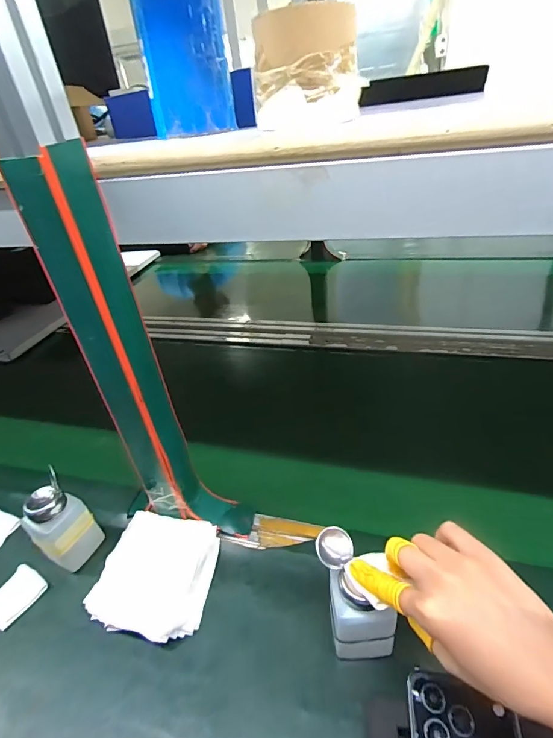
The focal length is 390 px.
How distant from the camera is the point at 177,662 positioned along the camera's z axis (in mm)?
375

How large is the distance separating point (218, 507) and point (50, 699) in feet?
0.765

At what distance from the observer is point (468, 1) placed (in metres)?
1.859

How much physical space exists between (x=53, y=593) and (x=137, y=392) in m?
0.270

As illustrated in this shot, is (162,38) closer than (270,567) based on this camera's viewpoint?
Yes

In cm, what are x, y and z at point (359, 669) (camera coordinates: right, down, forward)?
(7.5, 27.1, 35.8)

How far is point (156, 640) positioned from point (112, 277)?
34.3 centimetres

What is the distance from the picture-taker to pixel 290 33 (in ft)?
0.930

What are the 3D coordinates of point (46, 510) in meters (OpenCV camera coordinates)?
(-0.250, 0.154, 0.421)

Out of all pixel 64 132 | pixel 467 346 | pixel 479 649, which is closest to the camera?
pixel 479 649

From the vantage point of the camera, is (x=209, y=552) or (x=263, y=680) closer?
(x=263, y=680)

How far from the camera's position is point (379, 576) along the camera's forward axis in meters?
0.306

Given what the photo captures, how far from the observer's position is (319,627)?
390 millimetres

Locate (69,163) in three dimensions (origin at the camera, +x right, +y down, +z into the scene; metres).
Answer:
(-0.148, -0.147, 0.272)

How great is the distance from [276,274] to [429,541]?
1.132 m

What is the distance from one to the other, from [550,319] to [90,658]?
2819mm

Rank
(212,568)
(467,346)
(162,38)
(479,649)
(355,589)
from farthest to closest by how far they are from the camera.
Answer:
(467,346), (212,568), (162,38), (355,589), (479,649)

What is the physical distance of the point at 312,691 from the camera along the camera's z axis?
1.151 feet

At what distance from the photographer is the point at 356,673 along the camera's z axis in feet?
1.167

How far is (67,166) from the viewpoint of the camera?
0.889ft

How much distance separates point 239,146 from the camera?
0.331 meters

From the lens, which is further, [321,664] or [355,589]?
[321,664]

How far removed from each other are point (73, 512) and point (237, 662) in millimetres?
235
